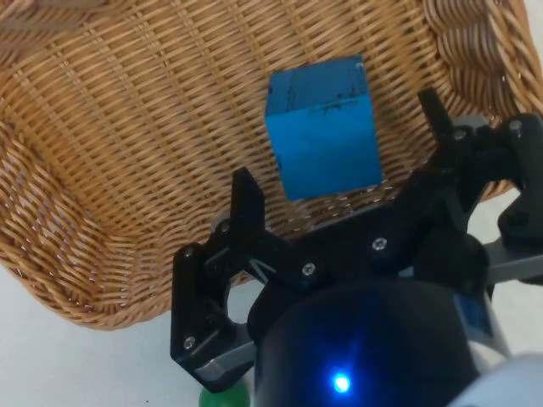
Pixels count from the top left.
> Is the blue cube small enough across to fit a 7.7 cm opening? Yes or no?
Yes.
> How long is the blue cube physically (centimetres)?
About 7.0 cm.
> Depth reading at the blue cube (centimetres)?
About 23.9 cm.
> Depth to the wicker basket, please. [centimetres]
About 31.9 cm.
